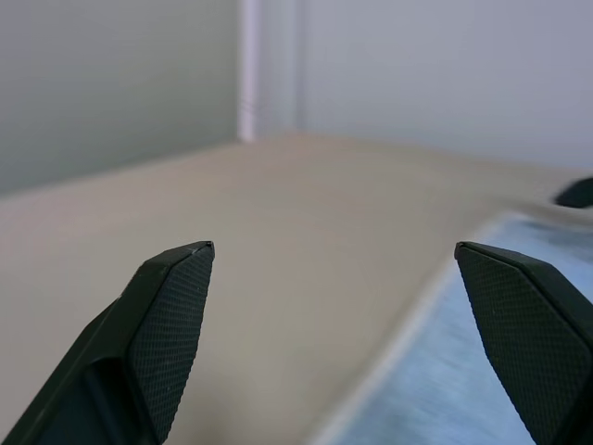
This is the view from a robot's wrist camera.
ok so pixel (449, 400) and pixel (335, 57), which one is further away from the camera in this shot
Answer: pixel (335, 57)
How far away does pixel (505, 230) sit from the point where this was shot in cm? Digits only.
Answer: 36.3
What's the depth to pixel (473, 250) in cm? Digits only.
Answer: 9.4
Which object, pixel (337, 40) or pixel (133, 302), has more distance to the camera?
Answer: pixel (337, 40)
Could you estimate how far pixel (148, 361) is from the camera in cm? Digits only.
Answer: 6.3
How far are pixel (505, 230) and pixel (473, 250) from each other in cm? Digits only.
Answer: 31.5
